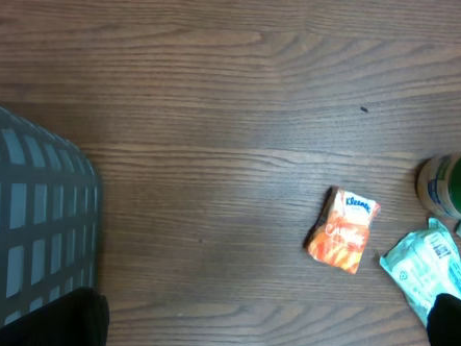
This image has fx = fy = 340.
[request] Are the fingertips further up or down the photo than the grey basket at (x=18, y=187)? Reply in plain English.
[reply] In the photo, the fingertips appear further down.
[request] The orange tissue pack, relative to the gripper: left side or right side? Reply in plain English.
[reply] The orange tissue pack lies to the gripper's right.
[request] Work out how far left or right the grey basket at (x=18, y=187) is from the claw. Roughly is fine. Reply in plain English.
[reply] To line the gripper up with the grey basket, it needs to move 6 inches left.
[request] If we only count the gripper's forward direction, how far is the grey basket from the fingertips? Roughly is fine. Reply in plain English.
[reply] The forward distance from the fingertips along the gripper's axis to the grey basket is 4 inches.
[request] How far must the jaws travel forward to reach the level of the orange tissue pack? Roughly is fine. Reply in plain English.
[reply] The axial distance from the jaws to the orange tissue pack is 8 inches.
